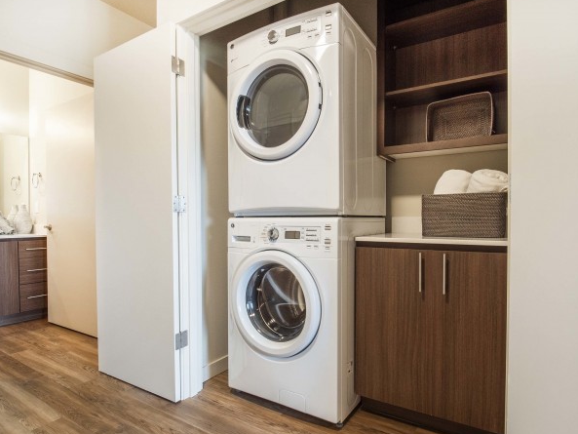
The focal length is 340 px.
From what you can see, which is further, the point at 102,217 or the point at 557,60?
the point at 102,217

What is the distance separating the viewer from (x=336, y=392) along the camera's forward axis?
1.45 m

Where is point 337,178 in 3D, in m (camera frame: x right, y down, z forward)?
(0.20, -0.16, 1.43)

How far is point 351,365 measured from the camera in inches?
61.7

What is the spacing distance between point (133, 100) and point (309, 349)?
157 centimetres

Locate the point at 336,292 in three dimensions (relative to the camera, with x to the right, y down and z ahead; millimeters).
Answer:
(203, 318, 1450)

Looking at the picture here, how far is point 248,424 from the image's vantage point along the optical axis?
1546mm

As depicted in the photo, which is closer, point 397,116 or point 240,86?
point 240,86

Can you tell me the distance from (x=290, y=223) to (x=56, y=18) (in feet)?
7.24

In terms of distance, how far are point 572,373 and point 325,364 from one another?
85cm

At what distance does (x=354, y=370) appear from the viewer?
1587mm

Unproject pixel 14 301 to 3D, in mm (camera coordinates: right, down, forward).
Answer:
(-2458, 761, 3115)

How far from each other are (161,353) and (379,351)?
1098 millimetres

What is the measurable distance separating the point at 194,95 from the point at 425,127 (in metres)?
1.27

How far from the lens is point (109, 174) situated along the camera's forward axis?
2.01 metres

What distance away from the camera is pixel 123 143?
1.94 metres

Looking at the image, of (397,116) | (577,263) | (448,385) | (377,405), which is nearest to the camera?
(577,263)

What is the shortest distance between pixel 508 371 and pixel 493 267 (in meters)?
0.39

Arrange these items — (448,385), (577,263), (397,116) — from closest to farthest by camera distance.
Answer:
(577,263) → (448,385) → (397,116)

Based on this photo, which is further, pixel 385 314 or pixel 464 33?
pixel 464 33

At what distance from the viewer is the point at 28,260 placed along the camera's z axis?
3212 millimetres

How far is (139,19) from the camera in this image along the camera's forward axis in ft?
9.35

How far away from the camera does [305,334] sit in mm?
1485
